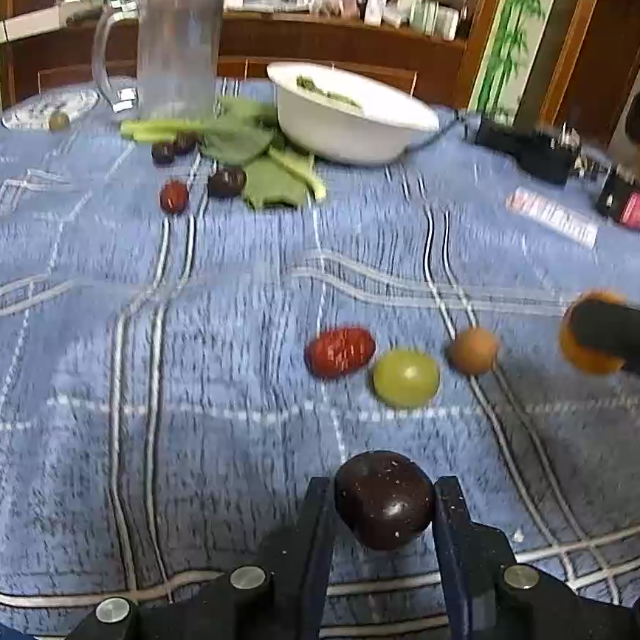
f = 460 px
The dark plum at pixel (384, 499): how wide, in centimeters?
It measures about 2.5 cm.
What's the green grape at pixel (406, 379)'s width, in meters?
Just about 0.029 m.
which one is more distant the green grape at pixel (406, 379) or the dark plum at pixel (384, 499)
My answer is the green grape.
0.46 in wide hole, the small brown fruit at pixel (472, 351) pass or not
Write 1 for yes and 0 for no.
0
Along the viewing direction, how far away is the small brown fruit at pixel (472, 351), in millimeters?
I'd say 193 mm.
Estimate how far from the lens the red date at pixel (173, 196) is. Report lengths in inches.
The camera is 9.6 in from the red date at pixel (173, 196).
